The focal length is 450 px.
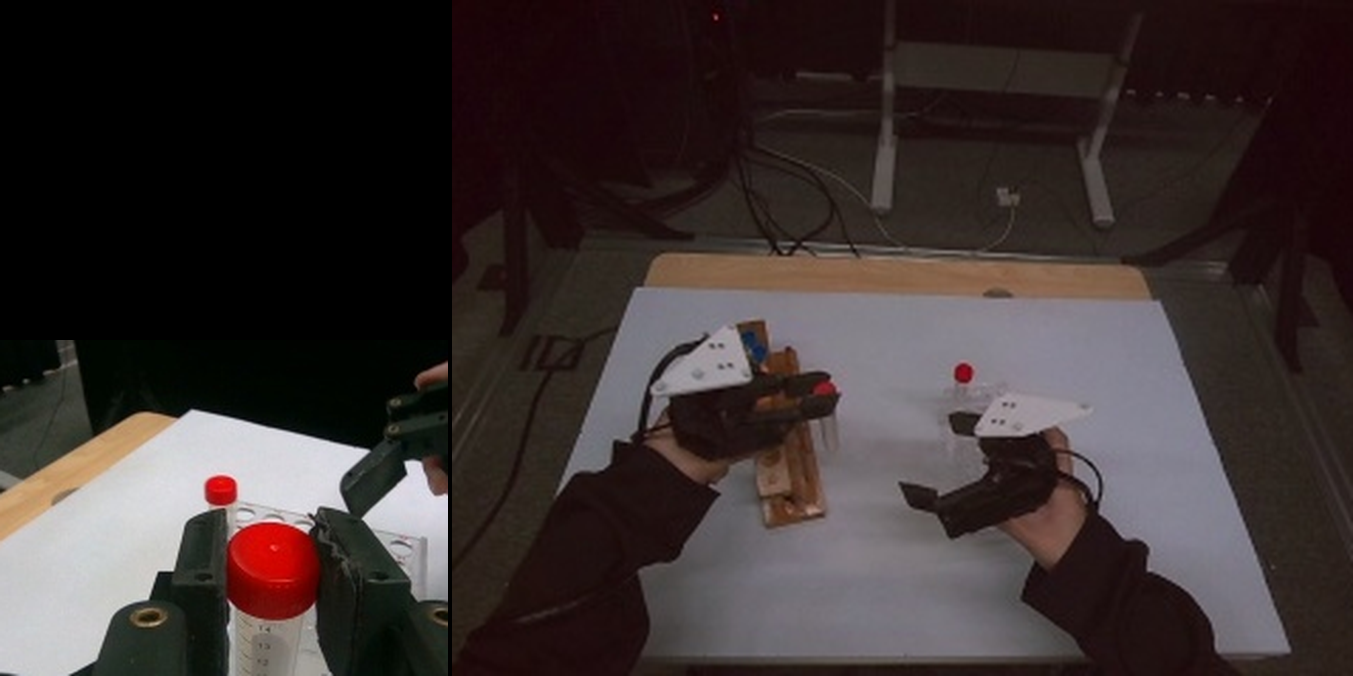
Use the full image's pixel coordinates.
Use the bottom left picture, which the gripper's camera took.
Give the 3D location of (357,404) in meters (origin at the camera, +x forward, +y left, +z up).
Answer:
(1.033, -0.307, 0.236)

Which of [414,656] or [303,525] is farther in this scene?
[303,525]

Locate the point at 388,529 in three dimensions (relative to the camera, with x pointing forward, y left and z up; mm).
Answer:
(446, -166, -22)

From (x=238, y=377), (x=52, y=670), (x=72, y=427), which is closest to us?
(x=52, y=670)

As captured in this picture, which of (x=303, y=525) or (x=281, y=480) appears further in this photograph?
(x=281, y=480)

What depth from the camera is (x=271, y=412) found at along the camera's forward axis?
3.961 feet

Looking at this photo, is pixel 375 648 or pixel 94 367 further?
pixel 94 367

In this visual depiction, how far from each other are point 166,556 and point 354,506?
230 mm

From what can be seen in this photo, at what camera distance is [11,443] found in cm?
194.2

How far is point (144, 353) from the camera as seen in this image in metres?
1.434

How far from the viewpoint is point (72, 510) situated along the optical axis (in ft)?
1.561

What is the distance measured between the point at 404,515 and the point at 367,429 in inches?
24.73

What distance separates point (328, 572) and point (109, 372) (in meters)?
1.543

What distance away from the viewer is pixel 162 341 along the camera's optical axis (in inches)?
53.18

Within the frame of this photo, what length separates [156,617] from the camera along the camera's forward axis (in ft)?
0.231

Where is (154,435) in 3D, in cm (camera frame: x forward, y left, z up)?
(62.0, 9.5, 9.9)

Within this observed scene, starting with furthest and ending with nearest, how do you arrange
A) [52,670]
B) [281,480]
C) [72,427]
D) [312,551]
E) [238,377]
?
[72,427], [238,377], [281,480], [52,670], [312,551]

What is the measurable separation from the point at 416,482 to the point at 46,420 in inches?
77.06

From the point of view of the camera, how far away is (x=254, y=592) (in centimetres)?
8.9

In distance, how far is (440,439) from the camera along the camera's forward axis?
0.722 feet

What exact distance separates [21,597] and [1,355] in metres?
2.284

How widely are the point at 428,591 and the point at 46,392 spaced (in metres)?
2.413

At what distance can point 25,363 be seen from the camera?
95.08 inches
